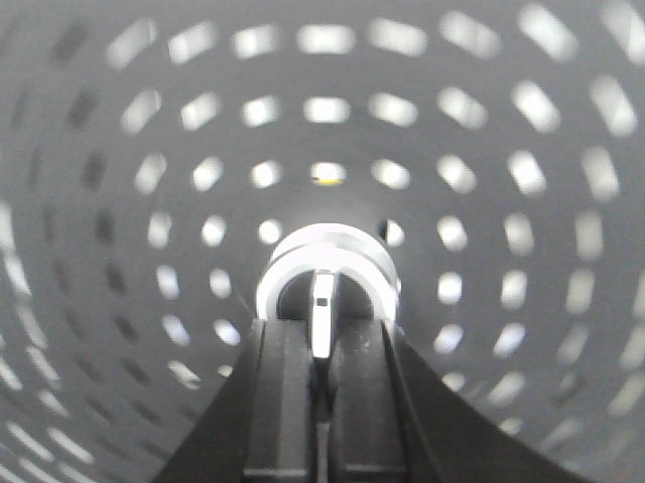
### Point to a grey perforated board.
<110, 264>

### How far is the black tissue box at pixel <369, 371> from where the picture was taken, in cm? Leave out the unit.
not in the image

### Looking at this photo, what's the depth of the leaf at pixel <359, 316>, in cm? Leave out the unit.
not in view

